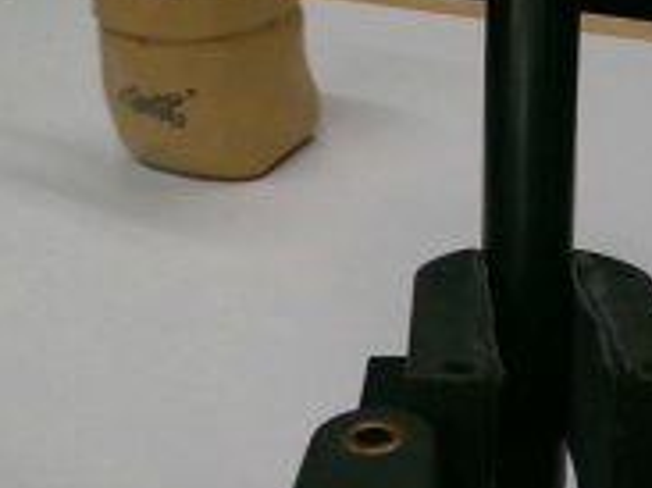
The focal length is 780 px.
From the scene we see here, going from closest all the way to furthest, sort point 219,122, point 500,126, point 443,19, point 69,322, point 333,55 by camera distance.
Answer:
point 500,126 < point 69,322 < point 219,122 < point 333,55 < point 443,19

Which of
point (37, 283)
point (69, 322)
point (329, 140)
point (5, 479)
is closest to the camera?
point (5, 479)

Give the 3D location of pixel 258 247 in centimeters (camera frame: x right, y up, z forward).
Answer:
(-2.2, -0.1, 27.4)

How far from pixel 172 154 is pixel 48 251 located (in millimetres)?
60

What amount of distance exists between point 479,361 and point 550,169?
0.091 feet

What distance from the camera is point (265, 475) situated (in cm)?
18.6

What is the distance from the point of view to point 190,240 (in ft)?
0.934

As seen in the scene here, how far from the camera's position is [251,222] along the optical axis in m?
0.291

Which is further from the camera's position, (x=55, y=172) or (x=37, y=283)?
(x=55, y=172)

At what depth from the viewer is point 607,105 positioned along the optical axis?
1.109ft

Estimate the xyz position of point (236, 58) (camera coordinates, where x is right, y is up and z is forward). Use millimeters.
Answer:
(-31, 67, 296)

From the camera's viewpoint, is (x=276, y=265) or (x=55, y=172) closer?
(x=276, y=265)

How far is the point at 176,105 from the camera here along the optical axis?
0.305m

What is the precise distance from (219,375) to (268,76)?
0.431ft

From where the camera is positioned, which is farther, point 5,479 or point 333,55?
point 333,55

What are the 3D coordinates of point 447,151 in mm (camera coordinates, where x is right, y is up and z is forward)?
(51, 38, 319)

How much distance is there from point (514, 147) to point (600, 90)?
0.294 m

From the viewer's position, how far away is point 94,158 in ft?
1.160

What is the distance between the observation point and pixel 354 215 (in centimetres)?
28.4

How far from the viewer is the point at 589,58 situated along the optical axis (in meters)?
0.387

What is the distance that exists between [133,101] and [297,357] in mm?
143

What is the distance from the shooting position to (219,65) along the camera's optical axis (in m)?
0.295

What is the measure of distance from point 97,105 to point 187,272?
0.174 meters
